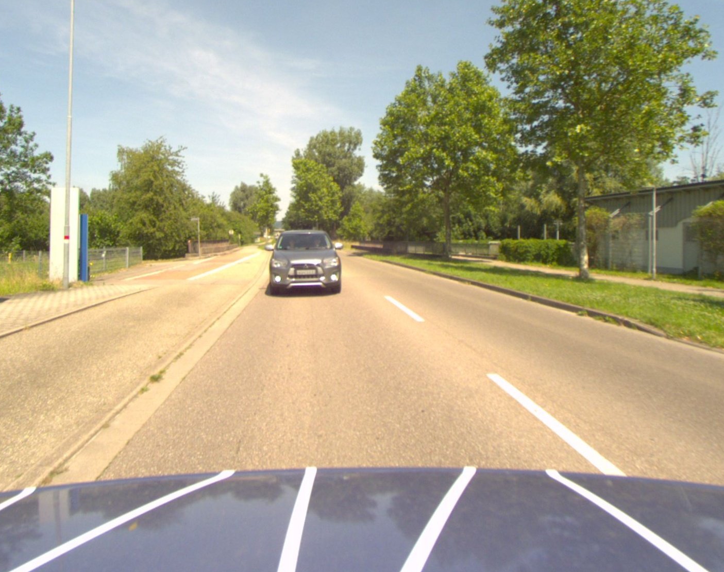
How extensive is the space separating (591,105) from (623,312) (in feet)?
42.9

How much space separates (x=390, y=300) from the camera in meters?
11.8

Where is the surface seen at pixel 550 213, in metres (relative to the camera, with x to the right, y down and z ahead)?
(16.50, -6.77, 44.04)

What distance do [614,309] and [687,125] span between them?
311 inches

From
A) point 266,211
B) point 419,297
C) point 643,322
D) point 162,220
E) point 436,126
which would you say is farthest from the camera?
point 266,211

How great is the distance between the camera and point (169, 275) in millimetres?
18910

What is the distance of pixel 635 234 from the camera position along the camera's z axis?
89.1 feet

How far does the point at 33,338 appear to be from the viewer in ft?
22.5

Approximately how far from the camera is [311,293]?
42.6 feet

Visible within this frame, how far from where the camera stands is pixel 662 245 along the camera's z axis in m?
25.5

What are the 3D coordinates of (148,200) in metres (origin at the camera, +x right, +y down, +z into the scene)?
(-15.72, -6.19, 32.10)

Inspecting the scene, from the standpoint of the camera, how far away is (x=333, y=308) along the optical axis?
409 inches

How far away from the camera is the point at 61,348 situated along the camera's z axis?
21.1ft

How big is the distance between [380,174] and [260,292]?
20235mm

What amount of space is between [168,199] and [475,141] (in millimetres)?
21593

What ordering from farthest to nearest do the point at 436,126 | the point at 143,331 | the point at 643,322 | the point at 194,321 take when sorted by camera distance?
1. the point at 436,126
2. the point at 643,322
3. the point at 194,321
4. the point at 143,331

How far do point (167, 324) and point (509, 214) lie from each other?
2042 inches

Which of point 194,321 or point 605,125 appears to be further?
point 605,125

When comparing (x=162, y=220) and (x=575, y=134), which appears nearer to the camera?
(x=575, y=134)

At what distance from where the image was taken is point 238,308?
10383 mm

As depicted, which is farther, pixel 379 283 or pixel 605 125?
pixel 605 125

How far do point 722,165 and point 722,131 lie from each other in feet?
14.1

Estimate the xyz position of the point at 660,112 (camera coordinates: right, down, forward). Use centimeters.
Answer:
(1063, -636, 1772)
